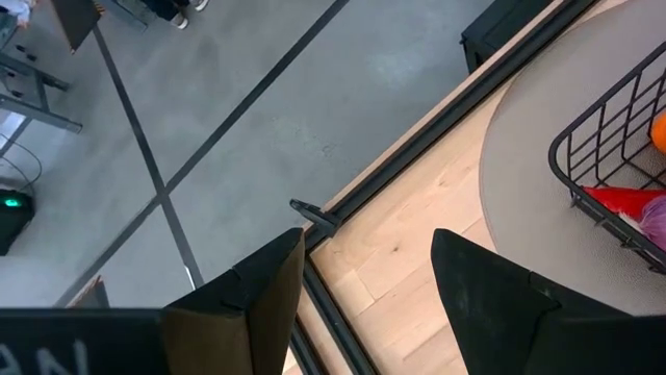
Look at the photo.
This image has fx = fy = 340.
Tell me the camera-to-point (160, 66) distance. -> 2.14 meters.
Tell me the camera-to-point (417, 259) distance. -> 0.38 meters.
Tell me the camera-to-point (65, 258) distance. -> 2.02 meters.
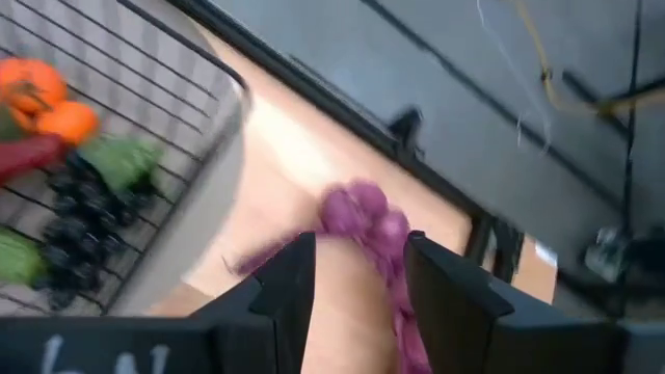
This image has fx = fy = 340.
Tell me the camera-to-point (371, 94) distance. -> 1.39 meters.
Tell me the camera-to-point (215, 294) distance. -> 0.32 meters.
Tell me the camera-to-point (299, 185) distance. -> 0.38 meters.
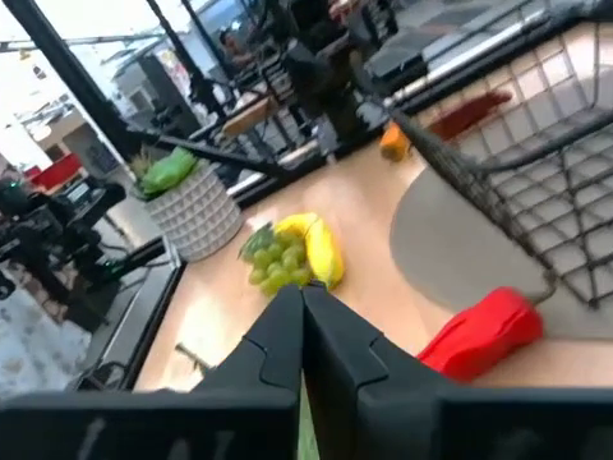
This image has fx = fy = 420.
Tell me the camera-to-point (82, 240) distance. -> 0.76 meters.
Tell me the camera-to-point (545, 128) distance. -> 0.47 meters.
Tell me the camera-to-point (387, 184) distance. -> 0.56 meters.
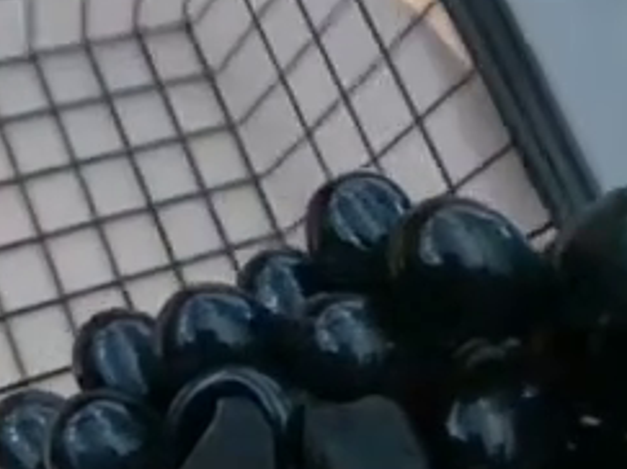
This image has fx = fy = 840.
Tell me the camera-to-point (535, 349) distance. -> 0.13 meters.
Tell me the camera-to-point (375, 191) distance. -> 0.14 meters.
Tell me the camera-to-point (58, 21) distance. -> 0.38 meters.
